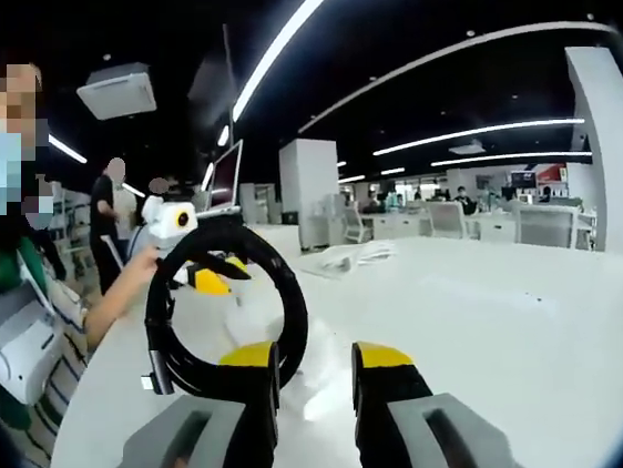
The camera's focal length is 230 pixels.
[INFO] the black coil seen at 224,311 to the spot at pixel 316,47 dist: 2.89 m
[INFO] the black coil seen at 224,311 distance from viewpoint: 0.37 m
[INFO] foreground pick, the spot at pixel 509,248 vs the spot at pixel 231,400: the spot at pixel 231,400
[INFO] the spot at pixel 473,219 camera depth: 2.05 m
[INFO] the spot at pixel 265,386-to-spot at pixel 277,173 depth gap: 5.57 m
